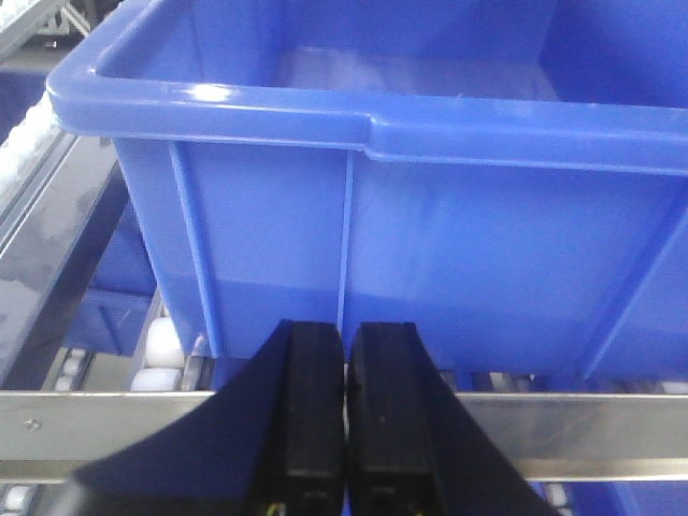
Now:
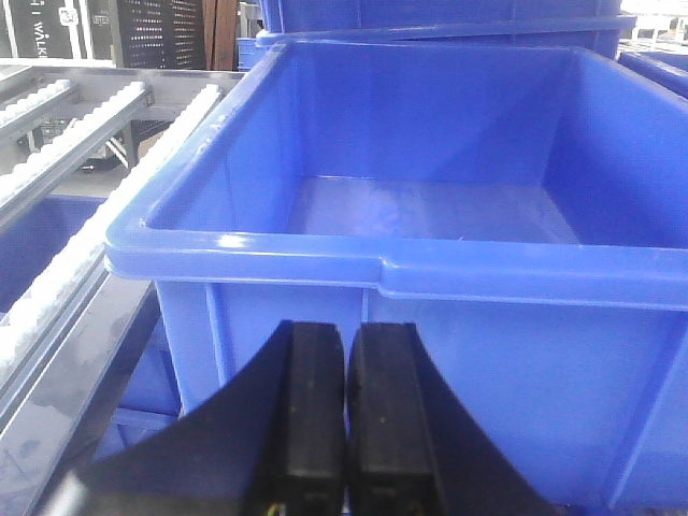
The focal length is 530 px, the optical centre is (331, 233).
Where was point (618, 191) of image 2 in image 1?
[620, 66]
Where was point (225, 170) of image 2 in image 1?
[191, 23]
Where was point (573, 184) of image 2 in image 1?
[572, 60]
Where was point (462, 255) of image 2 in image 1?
[460, 112]
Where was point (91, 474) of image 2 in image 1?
on the gripper
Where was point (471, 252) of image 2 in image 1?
[469, 109]
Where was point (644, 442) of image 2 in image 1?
[626, 316]
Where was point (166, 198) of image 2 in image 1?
[119, 44]
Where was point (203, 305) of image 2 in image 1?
[169, 170]
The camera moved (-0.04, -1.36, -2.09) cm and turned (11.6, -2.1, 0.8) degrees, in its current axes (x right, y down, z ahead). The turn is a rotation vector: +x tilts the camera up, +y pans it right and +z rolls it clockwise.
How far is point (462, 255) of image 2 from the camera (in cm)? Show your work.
In image 1: (460, 112)
Lens distortion: small
With the camera's turn undone = (460, 112) rotated by (-11.6, 2.1, -0.8) degrees = (476, 219)
Shift in y = 219 - 255 = -36 px
Pixels from centre = 219 - 233 = -14 px
Depth = (focal length · move down - pixels from centre · move ahead) / shift = (530 · (-1.36) - (-14) · (-2.09)) / (-36) = (-720.8 - 29.26) / (-36) = -750.06 / (-36) = 20.8 cm
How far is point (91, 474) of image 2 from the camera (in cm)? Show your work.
In image 1: it moves with the camera, so can't triangulate
Depth ≈ 6.2 cm
